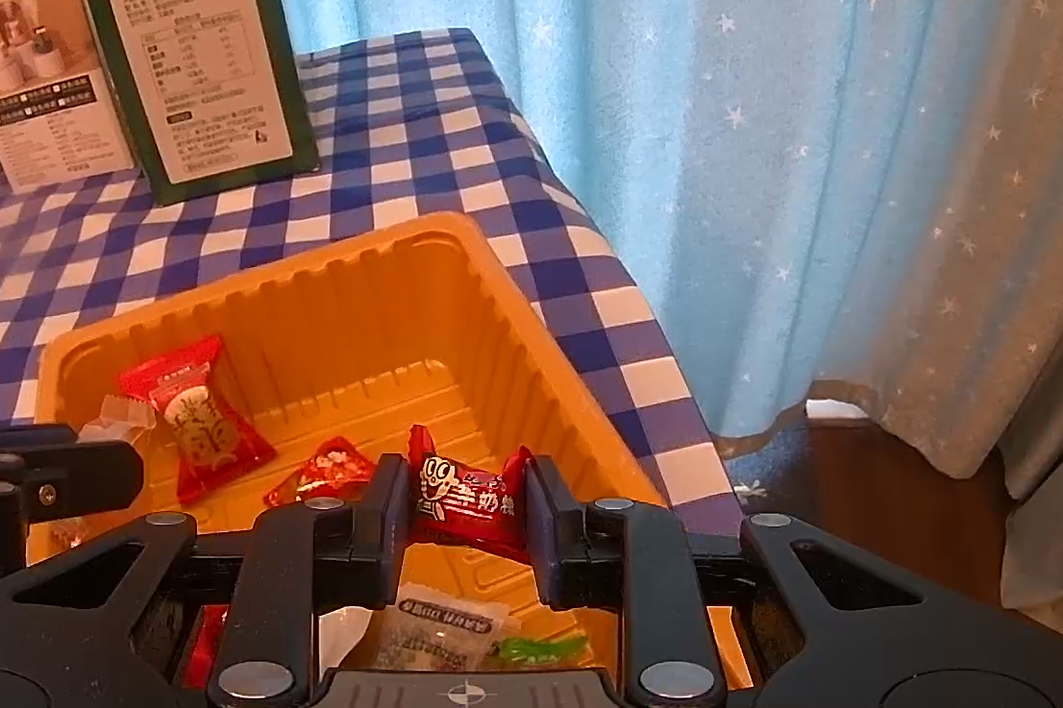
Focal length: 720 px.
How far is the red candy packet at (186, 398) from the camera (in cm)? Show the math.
Physical size: about 6.4 cm
Edge pixels: (164, 353), (228, 480)
Size in the image = sqrt((228 - 164)^2 + (480 - 353)^2) = 142 px
Depth = focal length * physical size / size in the image = 720 * 6.4 / 142 = 32.5 cm
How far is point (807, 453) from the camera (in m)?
1.140
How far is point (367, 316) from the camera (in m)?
0.341
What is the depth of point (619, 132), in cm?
81.3
